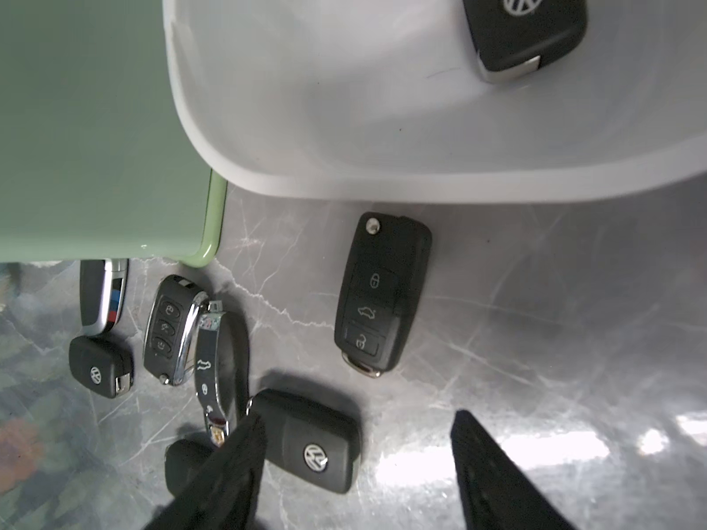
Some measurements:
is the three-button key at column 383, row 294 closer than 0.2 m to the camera Yes
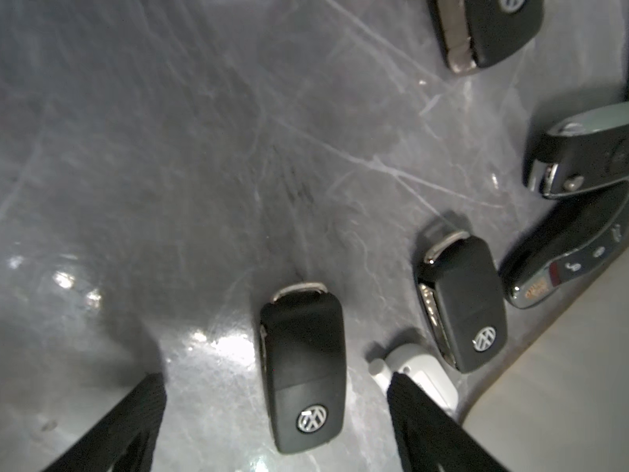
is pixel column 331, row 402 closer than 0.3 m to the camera Yes
